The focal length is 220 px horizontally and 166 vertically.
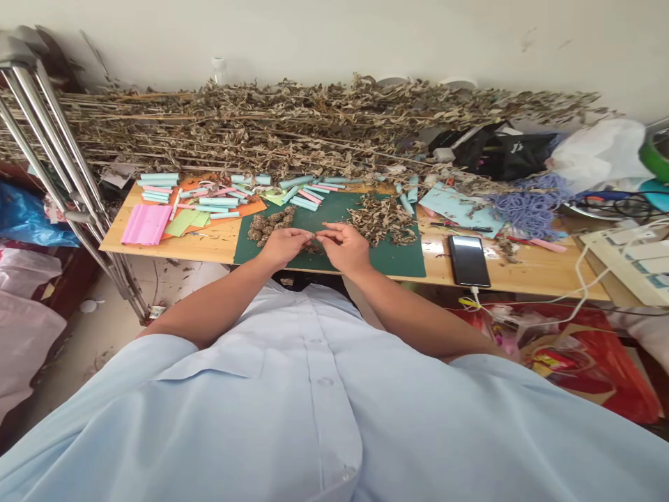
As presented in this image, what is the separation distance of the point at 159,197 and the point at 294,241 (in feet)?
1.346

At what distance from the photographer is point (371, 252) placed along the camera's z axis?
0.589m

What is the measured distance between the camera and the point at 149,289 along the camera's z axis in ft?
3.147

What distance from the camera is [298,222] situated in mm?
567

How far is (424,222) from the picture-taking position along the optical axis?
0.666 meters

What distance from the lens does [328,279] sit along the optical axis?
694 millimetres

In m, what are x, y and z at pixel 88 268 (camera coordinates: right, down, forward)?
(-1.229, 0.120, 0.822)

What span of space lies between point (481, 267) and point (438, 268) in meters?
0.093

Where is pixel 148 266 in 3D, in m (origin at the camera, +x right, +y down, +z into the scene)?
(-1.013, 0.115, 0.999)

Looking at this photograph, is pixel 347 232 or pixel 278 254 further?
pixel 347 232

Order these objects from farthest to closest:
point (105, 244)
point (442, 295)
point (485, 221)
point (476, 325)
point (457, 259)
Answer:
point (442, 295), point (476, 325), point (485, 221), point (457, 259), point (105, 244)

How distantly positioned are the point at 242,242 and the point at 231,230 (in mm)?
54

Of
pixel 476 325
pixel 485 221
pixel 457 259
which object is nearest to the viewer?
pixel 457 259

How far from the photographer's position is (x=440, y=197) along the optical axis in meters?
0.671

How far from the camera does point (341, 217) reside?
0.601 meters

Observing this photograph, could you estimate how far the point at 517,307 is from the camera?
1.067 m

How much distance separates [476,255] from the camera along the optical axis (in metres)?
0.645

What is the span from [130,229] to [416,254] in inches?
27.44

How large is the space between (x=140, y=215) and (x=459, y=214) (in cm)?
80.7

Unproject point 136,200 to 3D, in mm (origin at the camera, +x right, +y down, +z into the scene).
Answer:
(-510, -181, 464)

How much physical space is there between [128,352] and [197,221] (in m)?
0.394

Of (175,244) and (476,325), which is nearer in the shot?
(175,244)

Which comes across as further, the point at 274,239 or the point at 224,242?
the point at 224,242
